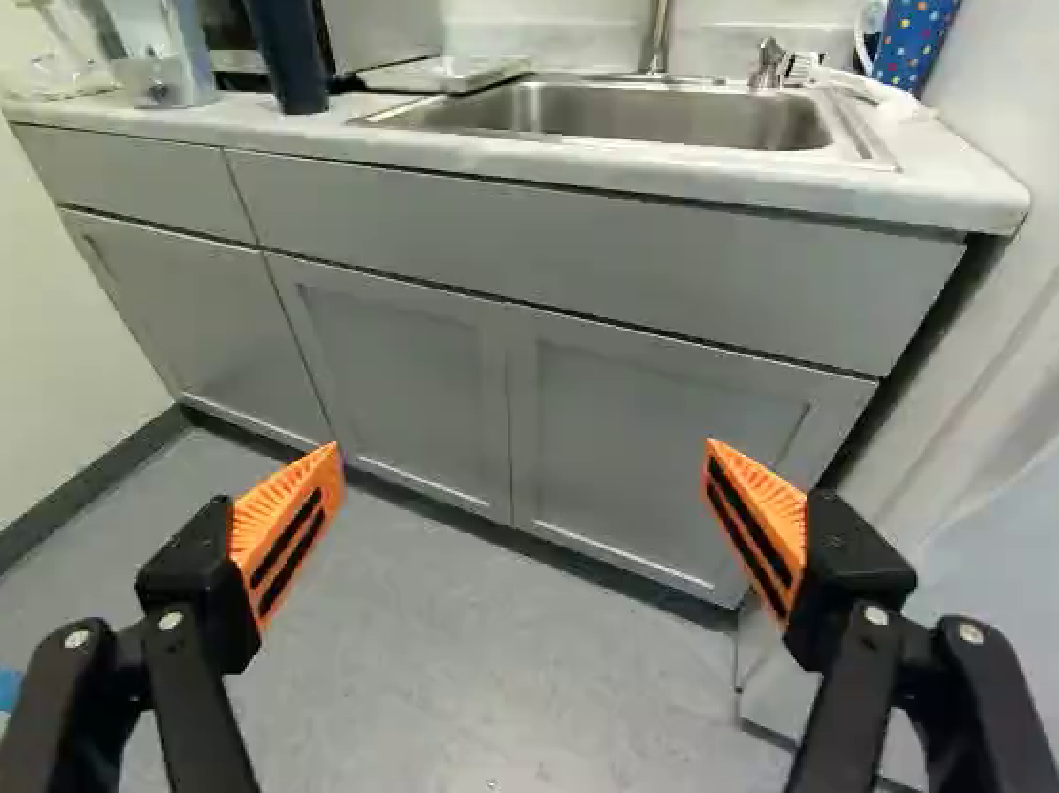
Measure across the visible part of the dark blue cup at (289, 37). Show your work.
Physical span ≈ 8.1 cm
Edges: (257, 46), (317, 31)
Apparent span = √((317 - 257)² + (46 - 31)²) = 62 px
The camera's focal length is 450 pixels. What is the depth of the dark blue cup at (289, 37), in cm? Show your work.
Distance from the camera = focal length · physical span / apparent span = 450 · 8.1 / 62 = 58.8 cm
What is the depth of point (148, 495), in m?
1.10
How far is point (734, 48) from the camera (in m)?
0.83
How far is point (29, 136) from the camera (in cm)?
84.2
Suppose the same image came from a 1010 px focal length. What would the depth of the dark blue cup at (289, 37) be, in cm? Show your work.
Distance from the camera = focal length · physical span / apparent span = 1010 · 8.1 / 62 = 132.0 cm
